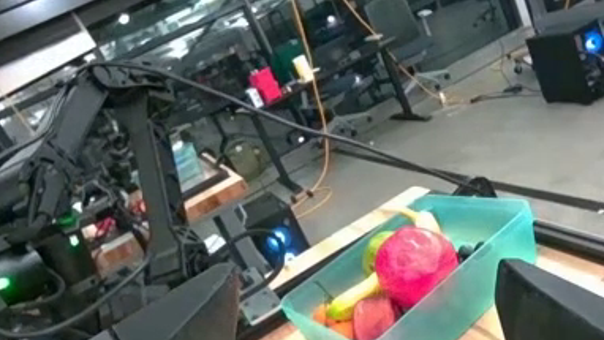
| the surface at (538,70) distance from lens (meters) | 3.53 |
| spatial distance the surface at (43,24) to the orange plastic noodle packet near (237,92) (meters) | not found |
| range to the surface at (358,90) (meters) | 4.93 |
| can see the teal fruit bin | true |
